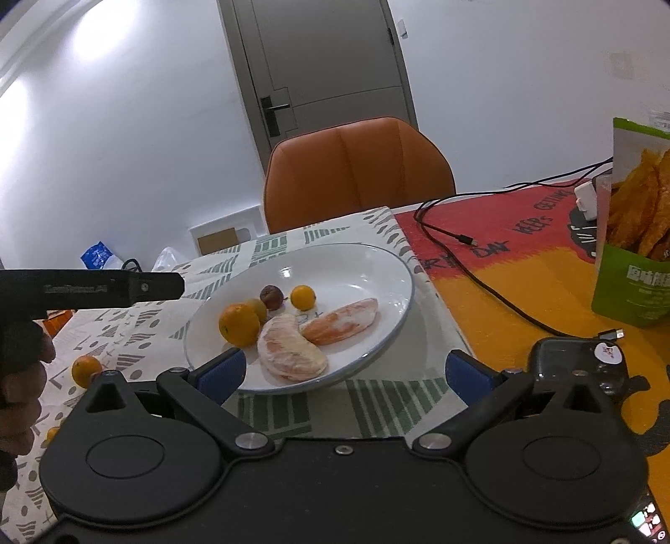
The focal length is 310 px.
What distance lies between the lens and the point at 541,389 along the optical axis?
0.242 feet

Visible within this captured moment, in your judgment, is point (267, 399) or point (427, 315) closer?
point (267, 399)

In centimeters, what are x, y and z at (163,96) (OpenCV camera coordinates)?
(-100.2, -99.9, 130.6)

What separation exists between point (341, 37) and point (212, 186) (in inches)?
42.62

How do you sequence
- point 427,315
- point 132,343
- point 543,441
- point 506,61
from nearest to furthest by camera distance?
point 543,441
point 427,315
point 132,343
point 506,61

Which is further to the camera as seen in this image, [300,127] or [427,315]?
[300,127]

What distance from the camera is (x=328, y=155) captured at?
2.448 ft

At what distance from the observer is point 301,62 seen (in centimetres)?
134.6

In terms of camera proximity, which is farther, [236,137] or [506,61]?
[236,137]

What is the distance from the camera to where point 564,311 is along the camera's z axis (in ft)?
0.723

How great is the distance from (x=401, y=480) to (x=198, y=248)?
73.31 inches

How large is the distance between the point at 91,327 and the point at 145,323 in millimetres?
171

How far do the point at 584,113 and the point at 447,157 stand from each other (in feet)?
2.926

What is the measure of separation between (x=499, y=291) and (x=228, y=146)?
5.317 ft

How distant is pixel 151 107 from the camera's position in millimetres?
1321

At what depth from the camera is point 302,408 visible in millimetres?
205

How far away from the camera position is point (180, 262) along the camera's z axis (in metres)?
1.585

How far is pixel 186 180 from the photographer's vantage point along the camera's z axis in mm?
1551

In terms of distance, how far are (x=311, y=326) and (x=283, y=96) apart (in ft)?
5.103

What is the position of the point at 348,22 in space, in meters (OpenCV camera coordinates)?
(0.020, -1.355, 1.259)

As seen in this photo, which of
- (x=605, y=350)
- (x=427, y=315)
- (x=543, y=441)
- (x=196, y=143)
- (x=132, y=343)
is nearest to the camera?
(x=543, y=441)

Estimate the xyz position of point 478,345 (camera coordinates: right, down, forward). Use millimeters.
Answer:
(102, 53, 220)

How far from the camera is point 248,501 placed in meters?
0.040
